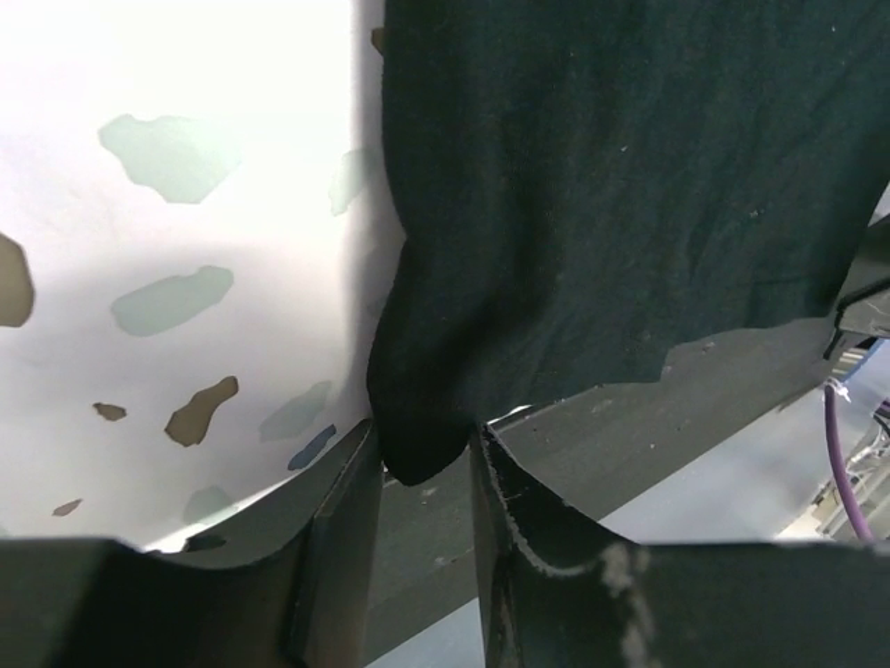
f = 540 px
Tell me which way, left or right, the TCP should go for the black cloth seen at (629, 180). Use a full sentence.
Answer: To center on the black cloth seen at (629, 180), the arm must translate right.
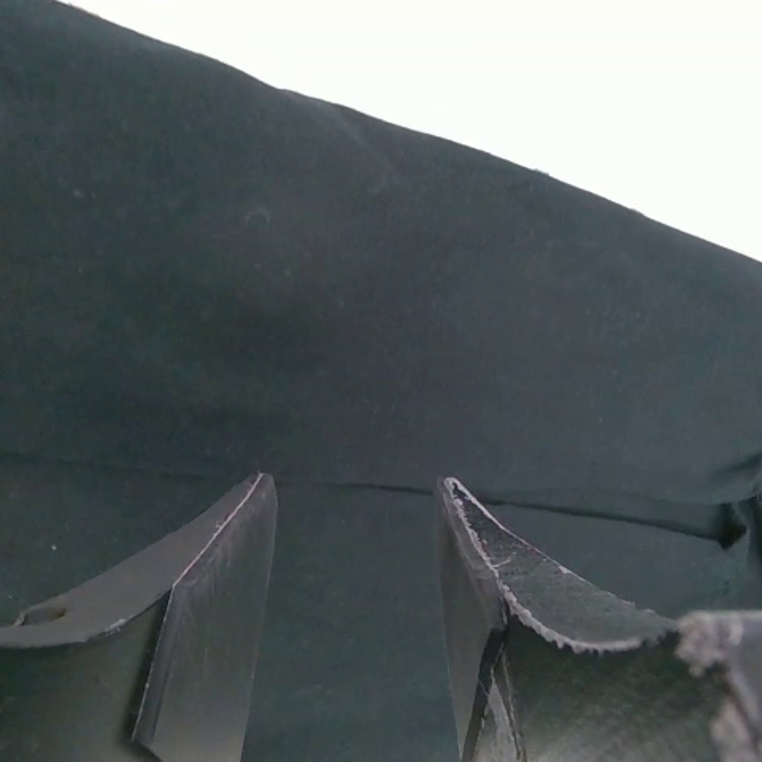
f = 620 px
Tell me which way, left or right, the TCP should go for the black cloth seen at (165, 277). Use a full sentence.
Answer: To center on the black cloth seen at (165, 277), the arm must translate left.
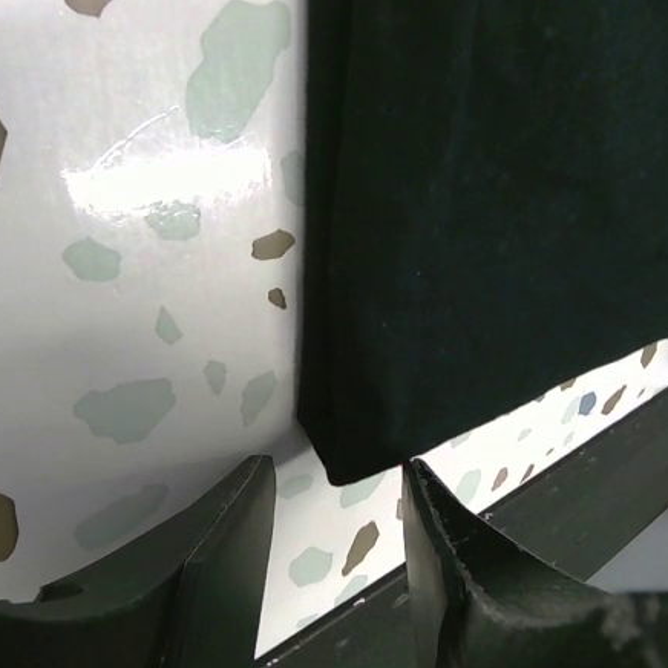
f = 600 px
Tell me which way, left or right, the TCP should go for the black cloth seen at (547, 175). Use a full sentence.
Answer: To center on the black cloth seen at (547, 175), the arm must translate right.
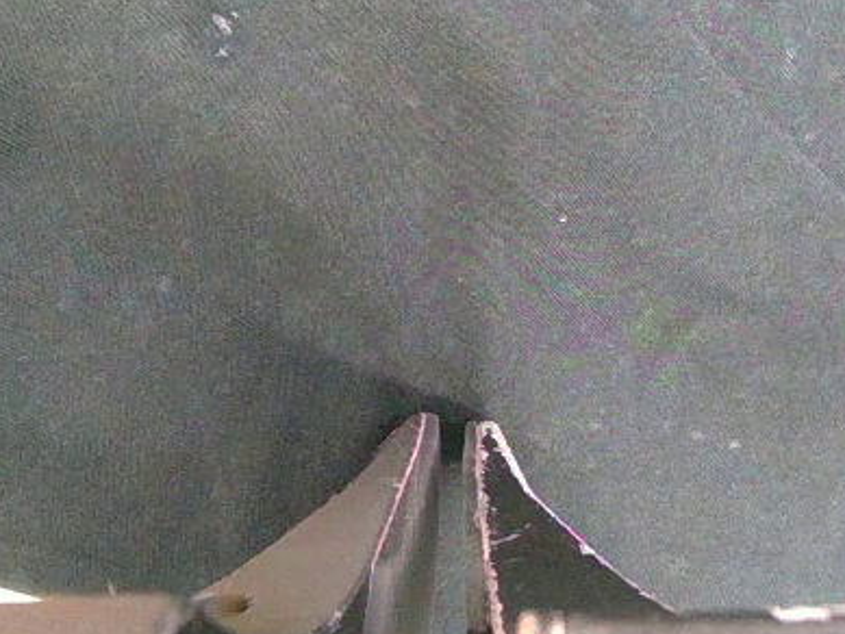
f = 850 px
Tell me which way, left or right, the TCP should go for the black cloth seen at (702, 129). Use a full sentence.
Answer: To center on the black cloth seen at (702, 129), the arm must translate right.
